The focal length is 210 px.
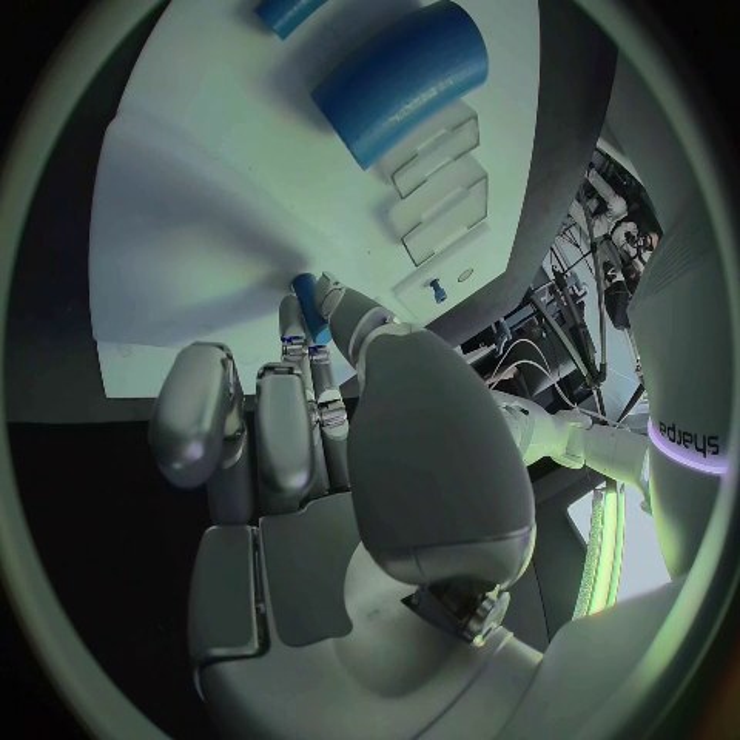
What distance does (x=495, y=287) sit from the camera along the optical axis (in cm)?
34.0

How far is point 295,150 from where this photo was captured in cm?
7.0

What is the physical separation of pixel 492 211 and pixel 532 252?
8.44 inches

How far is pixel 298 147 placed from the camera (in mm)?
69

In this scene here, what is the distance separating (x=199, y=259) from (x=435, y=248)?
160 mm

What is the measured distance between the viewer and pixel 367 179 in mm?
97

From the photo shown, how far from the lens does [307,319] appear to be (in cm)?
12.4

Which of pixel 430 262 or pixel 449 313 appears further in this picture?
pixel 449 313

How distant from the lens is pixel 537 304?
0.531 meters

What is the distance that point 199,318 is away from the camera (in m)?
0.121

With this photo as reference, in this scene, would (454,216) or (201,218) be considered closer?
(201,218)

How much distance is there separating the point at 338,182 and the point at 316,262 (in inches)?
2.04

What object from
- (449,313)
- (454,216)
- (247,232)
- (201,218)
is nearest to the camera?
(201,218)

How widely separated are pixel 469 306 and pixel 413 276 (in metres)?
0.230

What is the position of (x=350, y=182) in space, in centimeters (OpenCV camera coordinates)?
(-0.7, -8.1, 9.5)

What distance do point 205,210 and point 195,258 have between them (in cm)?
2.6

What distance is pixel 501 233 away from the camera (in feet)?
0.615

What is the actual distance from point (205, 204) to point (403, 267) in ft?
0.523

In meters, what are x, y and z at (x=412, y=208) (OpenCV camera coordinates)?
(0.029, -0.078, 0.109)

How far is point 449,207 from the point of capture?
11.3 cm

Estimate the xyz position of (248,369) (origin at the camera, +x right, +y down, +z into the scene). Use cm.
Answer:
(-13.3, -0.1, 21.8)

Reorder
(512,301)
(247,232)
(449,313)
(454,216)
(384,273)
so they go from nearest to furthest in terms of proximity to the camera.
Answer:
(247,232) < (454,216) < (384,273) < (449,313) < (512,301)

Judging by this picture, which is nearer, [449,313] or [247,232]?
[247,232]
